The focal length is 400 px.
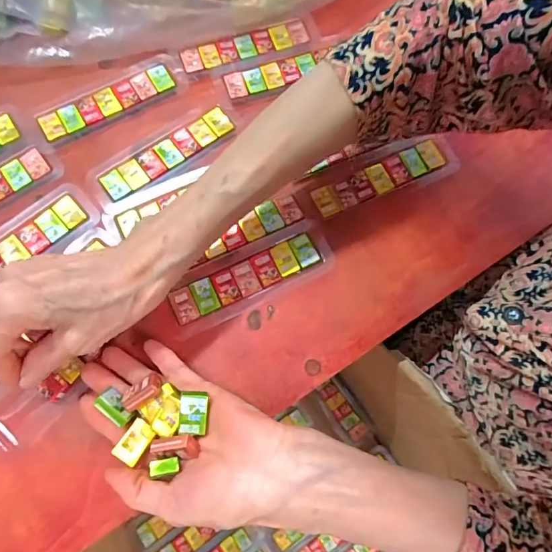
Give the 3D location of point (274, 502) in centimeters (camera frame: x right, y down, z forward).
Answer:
(-0.1, 11.9, 20.9)

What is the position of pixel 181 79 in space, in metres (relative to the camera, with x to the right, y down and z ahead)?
(-0.084, -0.175, 0.359)

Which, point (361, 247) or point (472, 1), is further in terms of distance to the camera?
point (361, 247)

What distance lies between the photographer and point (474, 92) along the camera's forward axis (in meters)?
0.245

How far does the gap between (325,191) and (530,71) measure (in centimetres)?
15.5

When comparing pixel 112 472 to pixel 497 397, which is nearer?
pixel 112 472

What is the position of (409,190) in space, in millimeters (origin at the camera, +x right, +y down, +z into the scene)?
(111, -71, 338)

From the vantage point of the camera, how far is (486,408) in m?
0.368

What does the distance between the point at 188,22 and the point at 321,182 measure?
0.192 m

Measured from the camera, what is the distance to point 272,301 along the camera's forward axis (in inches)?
12.22

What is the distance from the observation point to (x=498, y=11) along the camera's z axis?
20.5cm

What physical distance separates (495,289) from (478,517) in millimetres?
192

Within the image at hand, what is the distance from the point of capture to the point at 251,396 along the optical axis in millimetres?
291

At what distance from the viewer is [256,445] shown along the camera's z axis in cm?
22.0

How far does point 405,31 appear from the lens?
0.224m

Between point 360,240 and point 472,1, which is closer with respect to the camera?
point 472,1

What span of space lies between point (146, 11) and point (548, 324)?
0.428m

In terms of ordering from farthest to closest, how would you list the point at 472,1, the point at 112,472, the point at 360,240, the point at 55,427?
the point at 360,240 > the point at 55,427 > the point at 112,472 > the point at 472,1

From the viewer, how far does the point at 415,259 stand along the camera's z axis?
328mm

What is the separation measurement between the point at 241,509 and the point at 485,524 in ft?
0.496

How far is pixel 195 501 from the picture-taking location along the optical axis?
21.8cm

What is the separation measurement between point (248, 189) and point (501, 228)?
228mm

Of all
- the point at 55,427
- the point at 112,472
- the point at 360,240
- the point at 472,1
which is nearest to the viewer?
the point at 472,1
